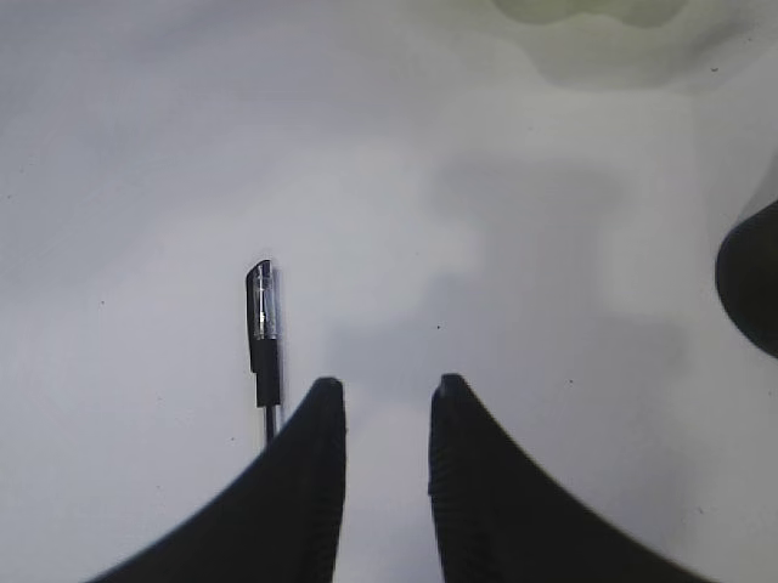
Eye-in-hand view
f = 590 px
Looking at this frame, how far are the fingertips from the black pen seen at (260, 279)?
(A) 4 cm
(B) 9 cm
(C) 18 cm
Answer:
(C) 18 cm
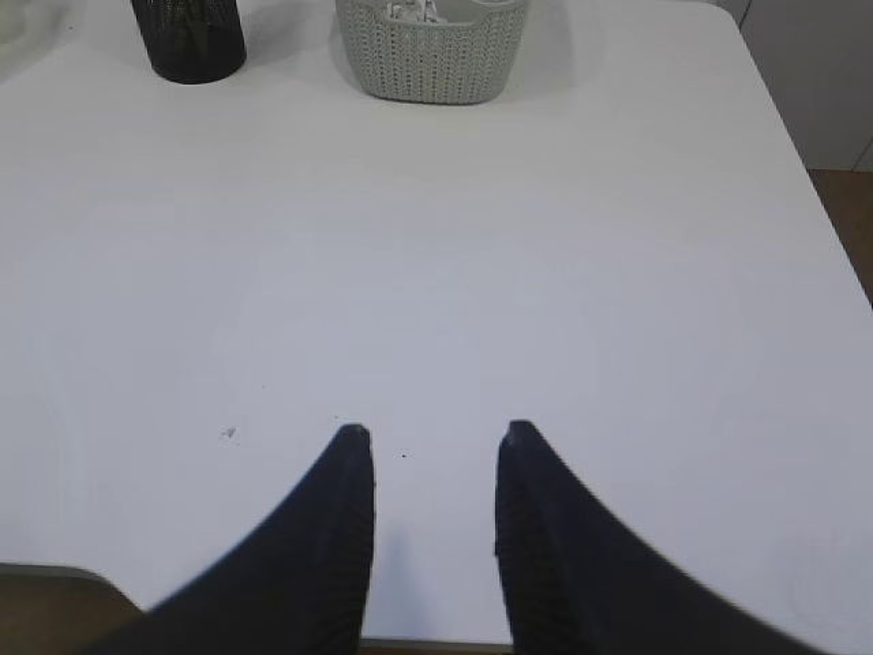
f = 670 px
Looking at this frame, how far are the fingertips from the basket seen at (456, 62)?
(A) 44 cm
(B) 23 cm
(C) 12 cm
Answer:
(A) 44 cm
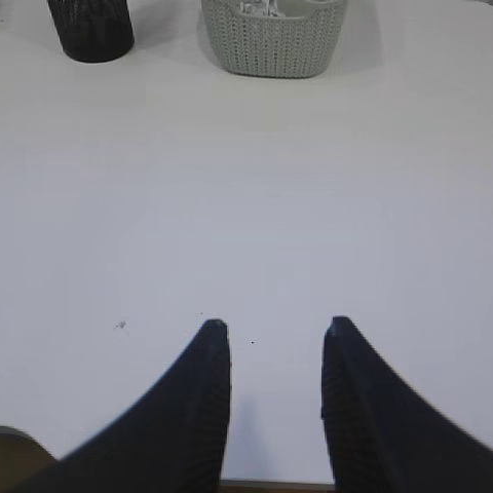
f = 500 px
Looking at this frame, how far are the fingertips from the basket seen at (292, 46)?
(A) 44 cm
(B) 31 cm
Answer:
(A) 44 cm
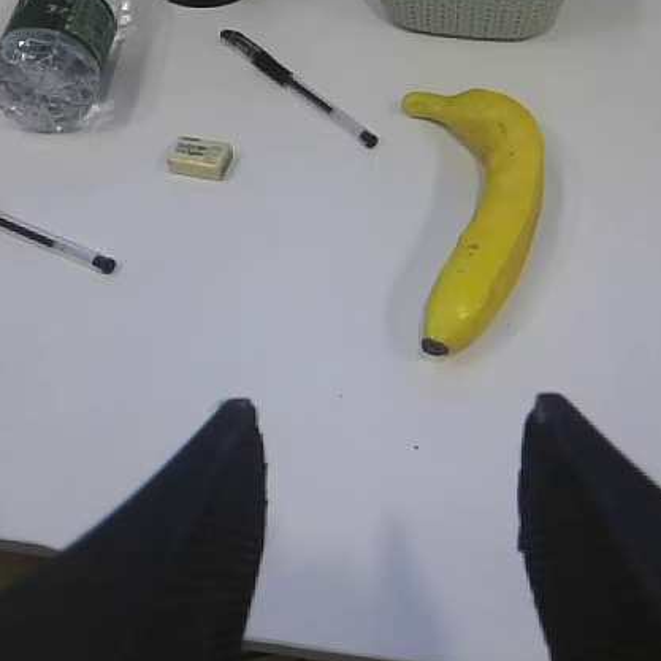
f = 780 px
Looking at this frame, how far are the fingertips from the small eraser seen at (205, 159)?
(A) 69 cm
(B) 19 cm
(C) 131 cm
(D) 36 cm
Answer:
(D) 36 cm
